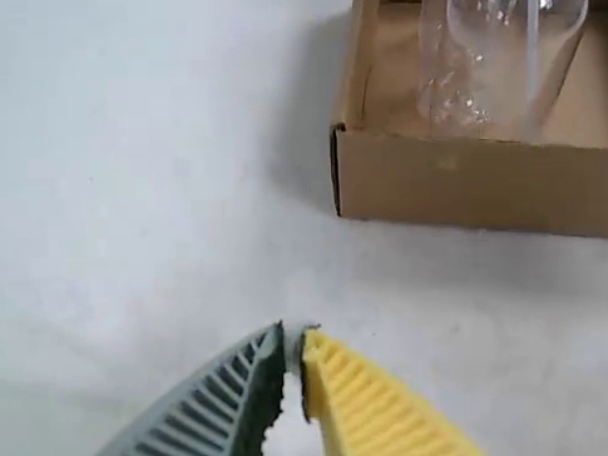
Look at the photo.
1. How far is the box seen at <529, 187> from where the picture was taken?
The camera is 22.2cm from the box seen at <529, 187>.
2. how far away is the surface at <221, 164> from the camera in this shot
Roughly 27.5cm.
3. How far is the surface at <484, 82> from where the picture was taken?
It's roughly 26.0cm from the lens.
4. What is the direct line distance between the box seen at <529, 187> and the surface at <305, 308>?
The distance is about 10.2cm.
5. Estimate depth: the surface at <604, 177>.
I'd estimate 21.1cm.
